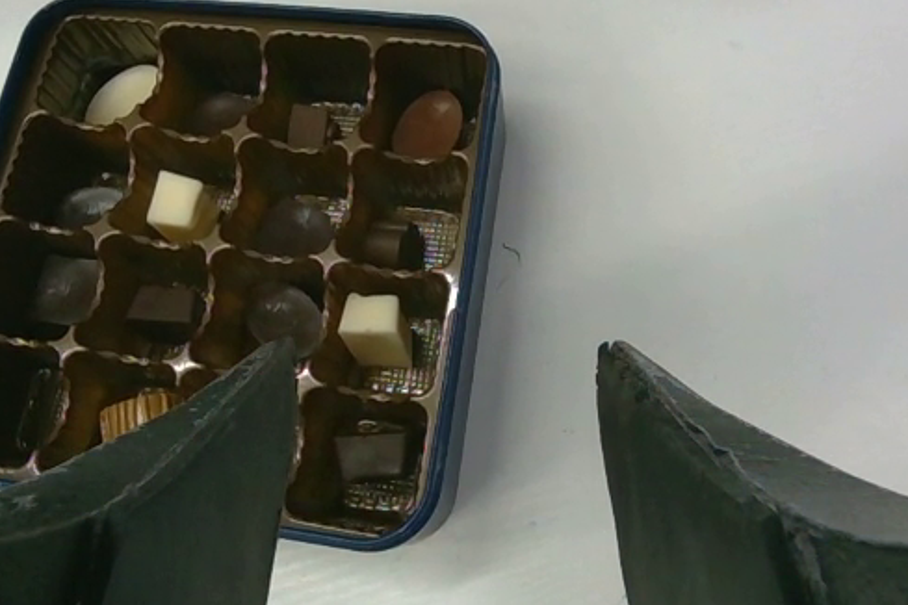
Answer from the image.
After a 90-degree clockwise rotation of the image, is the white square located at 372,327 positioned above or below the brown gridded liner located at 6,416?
Below
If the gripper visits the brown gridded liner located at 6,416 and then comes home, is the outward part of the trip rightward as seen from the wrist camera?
No
